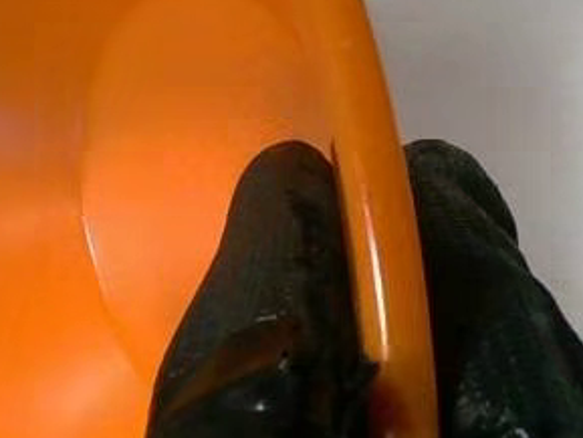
Prompt: Less than 10 cm between the lens and pixel (x=559, y=332)?
Response: Yep

Prompt: Less than 5 cm between the lens and pixel (x=515, y=315)?
Response: Nope

Prompt: Less than 42 cm between the lens and pixel (x=113, y=269)?
Response: Yep

